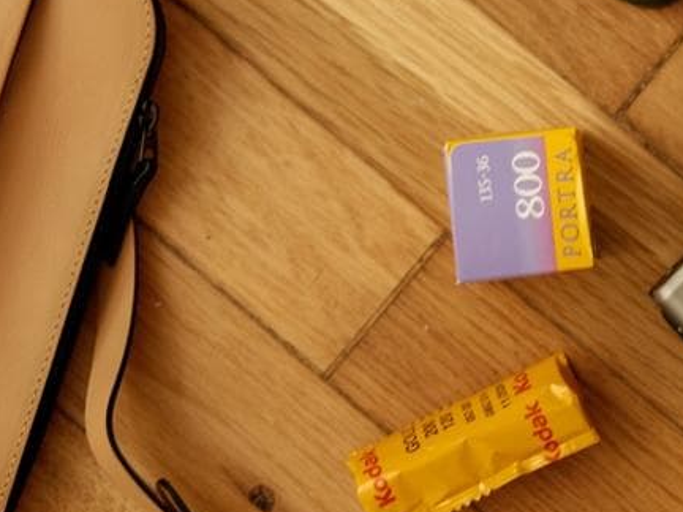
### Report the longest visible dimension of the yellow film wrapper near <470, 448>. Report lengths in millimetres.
71

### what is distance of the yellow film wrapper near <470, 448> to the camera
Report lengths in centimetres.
59.5

